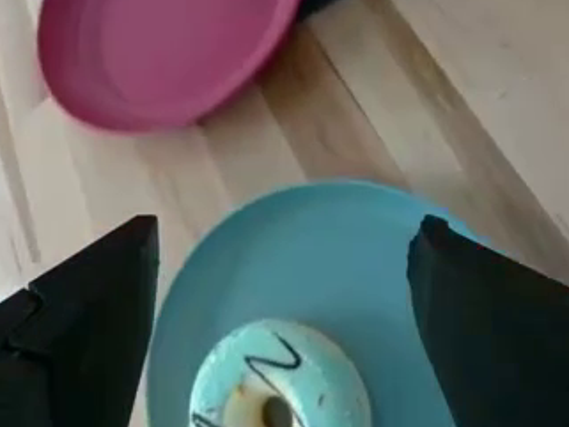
Wrist-cam up/down from the gripper's centerline toward the grey-green plate seen at (378,250):
down
vertical aim offset for the pale green donut seen at (273,395), gripper frame:
0.133 m down
the grey-green plate seen at (378,250) left/right of gripper:
right
the pale green donut seen at (273,395) distance to camera:
0.252 m
